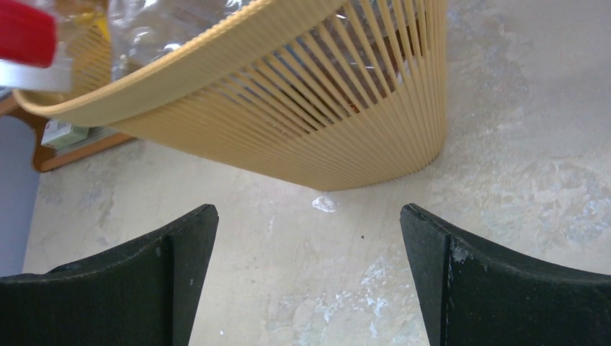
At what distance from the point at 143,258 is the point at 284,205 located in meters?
0.34

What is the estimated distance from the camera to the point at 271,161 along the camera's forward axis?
0.773 ft

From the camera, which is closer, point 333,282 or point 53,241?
point 333,282

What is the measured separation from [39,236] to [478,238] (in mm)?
900

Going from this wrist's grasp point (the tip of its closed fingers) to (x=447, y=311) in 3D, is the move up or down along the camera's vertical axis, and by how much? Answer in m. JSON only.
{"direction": "down", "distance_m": 0.027}

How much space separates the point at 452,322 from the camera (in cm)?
9.7

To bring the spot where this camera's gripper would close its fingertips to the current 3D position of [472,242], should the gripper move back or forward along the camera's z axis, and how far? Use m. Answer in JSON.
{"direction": "back", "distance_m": 0.054}

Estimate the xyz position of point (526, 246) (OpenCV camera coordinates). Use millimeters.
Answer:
(204, 65, 292)

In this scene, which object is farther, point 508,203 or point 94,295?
point 508,203

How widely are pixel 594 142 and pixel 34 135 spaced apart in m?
1.05

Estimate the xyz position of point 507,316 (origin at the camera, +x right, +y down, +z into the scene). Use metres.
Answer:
(0.044, 0.031, 0.069)

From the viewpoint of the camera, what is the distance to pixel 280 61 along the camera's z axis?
12.0 cm

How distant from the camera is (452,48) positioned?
14.50 inches

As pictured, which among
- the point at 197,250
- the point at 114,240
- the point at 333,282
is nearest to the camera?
the point at 197,250

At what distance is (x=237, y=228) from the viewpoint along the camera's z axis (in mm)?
449

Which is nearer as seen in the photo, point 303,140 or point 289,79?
point 289,79

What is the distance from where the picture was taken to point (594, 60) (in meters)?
0.30

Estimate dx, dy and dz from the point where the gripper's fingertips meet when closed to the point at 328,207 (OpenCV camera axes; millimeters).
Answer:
(24, 23, 242)

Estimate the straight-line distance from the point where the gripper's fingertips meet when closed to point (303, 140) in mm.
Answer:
65

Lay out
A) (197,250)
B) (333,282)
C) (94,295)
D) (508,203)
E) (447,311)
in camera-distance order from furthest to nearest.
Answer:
1. (333,282)
2. (508,203)
3. (197,250)
4. (447,311)
5. (94,295)

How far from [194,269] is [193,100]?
0.07 meters

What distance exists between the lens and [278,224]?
0.42 m

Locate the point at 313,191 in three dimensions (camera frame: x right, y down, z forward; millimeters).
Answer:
(3, 18, 407)

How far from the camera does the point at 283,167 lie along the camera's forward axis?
9.98 inches

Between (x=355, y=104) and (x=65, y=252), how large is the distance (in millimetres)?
728

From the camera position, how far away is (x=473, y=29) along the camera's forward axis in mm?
363

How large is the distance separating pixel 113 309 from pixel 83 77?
0.566ft
